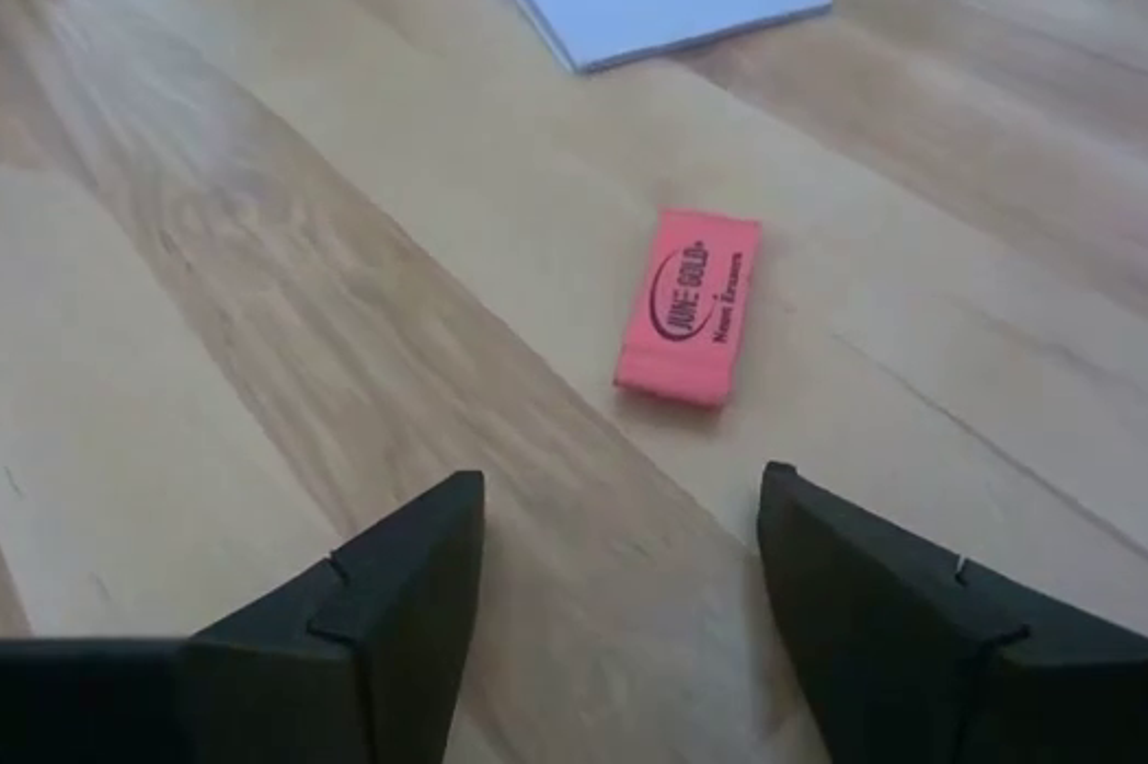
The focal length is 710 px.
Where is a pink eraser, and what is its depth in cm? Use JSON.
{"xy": [675, 362], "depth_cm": 11.3}
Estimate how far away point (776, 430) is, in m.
0.112
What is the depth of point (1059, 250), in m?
0.130
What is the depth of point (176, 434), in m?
0.117
